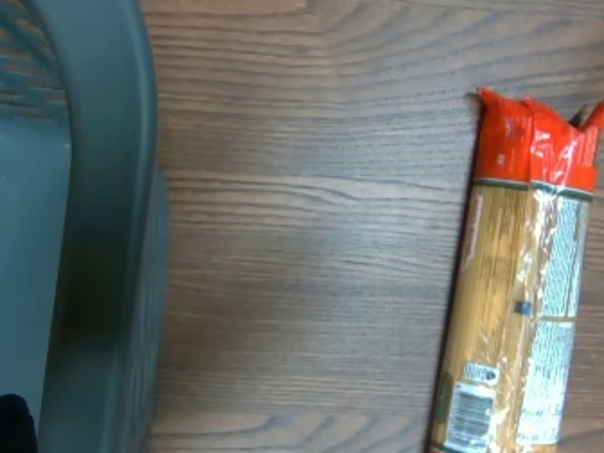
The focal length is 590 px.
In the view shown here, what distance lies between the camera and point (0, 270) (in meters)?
0.375

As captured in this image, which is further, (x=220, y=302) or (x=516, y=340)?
(x=220, y=302)

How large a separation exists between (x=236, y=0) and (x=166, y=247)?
6.74 inches

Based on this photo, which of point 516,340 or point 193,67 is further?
point 193,67

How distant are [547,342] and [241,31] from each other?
285 mm

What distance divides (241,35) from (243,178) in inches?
3.79

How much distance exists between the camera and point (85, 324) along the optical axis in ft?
0.441

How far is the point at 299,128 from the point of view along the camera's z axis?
39.5cm

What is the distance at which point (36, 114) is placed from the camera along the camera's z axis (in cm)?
35.5

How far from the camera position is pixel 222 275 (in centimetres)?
39.6

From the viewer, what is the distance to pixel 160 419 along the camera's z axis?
0.398 metres

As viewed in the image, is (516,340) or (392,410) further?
(392,410)

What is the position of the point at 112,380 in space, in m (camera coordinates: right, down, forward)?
(-0.043, 0.035, 0.136)

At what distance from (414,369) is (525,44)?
0.240 metres

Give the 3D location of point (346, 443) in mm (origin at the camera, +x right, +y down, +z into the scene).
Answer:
(31, 149, 402)

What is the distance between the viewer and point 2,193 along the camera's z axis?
1.228ft

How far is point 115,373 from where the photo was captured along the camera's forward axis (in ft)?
0.447

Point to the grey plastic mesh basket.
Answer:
[97, 168]
